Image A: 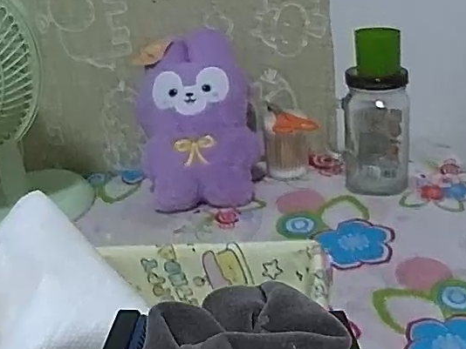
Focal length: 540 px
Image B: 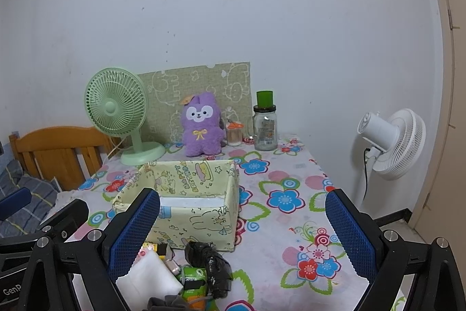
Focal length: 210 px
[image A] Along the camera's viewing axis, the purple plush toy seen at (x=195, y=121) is 602mm out.
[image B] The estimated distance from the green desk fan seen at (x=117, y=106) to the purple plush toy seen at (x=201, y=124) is 270mm.
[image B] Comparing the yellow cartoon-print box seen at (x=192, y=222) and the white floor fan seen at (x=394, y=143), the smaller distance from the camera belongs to the yellow cartoon-print box.
